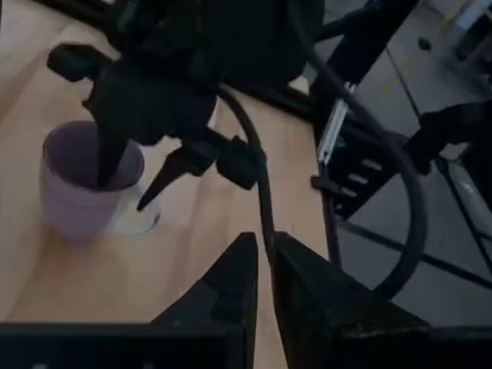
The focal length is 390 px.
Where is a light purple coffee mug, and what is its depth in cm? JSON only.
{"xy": [78, 204], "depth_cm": 32.4}
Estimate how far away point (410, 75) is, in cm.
406.7
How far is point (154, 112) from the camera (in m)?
0.244
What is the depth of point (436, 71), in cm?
459.5
